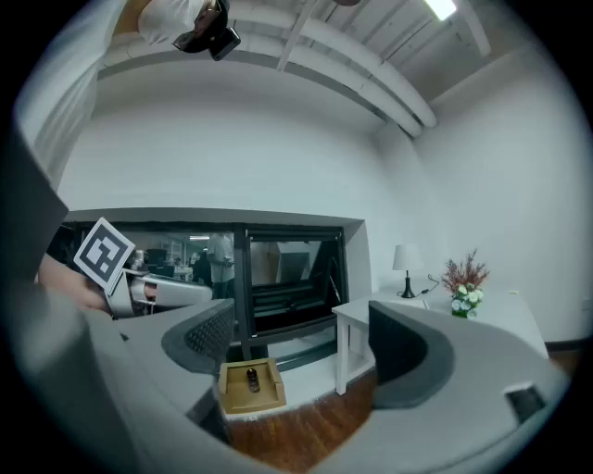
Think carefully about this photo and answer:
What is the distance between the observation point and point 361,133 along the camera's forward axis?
4.541 feet

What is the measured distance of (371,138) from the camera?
1455mm

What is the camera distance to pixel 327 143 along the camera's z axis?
3.553 ft

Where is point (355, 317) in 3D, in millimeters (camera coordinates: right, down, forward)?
(294, 431, 632)

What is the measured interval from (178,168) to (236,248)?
24.35 inches

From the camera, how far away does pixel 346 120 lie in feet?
4.152

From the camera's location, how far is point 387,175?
139.6cm

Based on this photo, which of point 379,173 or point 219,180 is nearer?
point 219,180

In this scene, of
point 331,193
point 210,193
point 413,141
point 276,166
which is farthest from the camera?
point 413,141

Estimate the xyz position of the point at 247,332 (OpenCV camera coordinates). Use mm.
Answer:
(-355, 691, 826)

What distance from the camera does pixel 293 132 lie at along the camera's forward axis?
0.960m

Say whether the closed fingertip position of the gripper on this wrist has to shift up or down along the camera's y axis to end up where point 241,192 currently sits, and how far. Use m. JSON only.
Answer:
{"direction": "up", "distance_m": 0.289}

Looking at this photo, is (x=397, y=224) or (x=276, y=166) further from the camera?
(x=397, y=224)

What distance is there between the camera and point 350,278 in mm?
1196

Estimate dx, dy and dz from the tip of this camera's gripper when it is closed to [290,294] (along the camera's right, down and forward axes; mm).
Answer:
(-87, 653, 1436)

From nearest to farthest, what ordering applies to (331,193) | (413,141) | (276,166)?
(276,166) < (331,193) < (413,141)

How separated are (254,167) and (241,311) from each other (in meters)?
0.947

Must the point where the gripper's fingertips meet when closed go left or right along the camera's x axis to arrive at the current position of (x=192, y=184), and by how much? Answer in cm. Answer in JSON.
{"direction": "left", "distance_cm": 57.7}

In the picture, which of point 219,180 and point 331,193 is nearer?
point 219,180

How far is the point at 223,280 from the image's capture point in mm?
886

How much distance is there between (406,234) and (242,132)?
1.725 metres

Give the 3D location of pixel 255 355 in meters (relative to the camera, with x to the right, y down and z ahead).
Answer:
(-0.329, 0.929, 0.837)

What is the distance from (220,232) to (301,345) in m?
1.254

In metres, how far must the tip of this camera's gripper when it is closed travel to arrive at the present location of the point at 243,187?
0.772

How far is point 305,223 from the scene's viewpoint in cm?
108.7

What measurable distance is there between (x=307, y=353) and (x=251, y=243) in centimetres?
113.5

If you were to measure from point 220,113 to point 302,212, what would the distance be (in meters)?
0.985
